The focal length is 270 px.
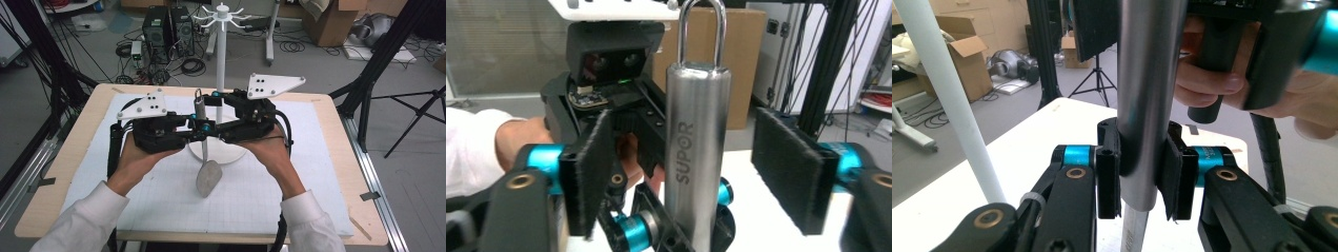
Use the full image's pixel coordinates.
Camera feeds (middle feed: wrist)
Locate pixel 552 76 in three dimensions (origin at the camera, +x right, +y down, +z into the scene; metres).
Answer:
(-1.119, -0.471, 2.488)

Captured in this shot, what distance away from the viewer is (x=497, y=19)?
217.3 centimetres

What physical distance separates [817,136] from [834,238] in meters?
1.110

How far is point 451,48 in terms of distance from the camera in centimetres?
221.4

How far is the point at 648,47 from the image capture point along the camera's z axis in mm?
159

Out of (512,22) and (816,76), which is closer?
(816,76)

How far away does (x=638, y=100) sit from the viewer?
0.549 ft

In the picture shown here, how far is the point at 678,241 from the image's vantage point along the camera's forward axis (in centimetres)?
10.1

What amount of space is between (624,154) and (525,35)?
2.551m

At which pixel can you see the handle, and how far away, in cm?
(697, 149), 8.9 cm

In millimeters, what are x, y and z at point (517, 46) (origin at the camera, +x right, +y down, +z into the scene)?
(-1359, -718, 2304)

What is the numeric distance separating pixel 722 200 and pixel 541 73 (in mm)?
2683

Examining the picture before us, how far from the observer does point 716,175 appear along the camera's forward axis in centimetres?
9.6

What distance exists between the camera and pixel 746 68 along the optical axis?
6.220 ft

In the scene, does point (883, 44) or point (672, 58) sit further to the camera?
point (883, 44)

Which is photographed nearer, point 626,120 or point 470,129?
point 626,120

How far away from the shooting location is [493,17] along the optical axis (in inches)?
85.23
